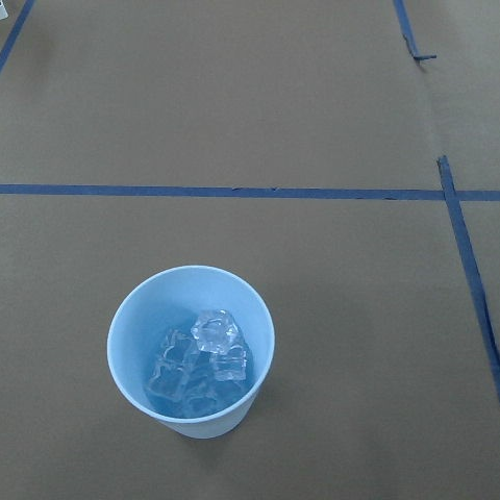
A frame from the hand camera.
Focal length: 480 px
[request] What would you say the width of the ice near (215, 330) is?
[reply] The ice near (215, 330) is approximately 2.7 centimetres in width.
